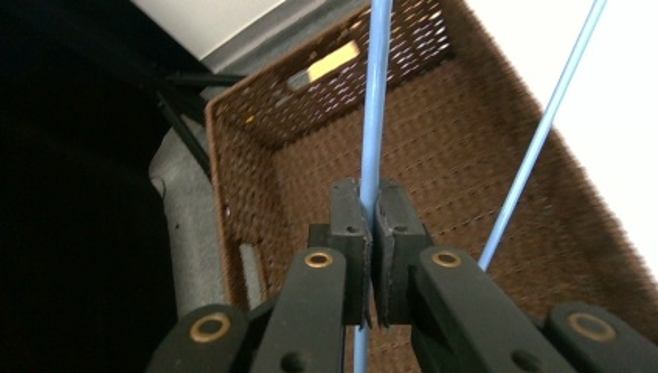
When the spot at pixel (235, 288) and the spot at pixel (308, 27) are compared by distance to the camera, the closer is the spot at pixel (235, 288).
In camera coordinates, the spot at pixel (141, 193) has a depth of 1.29 meters.
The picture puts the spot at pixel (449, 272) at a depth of 0.07 meters.
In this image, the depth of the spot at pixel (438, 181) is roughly 0.34 meters.
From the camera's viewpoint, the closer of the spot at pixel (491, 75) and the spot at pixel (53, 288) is the spot at pixel (491, 75).
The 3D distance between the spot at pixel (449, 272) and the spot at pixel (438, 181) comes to 0.29 meters.
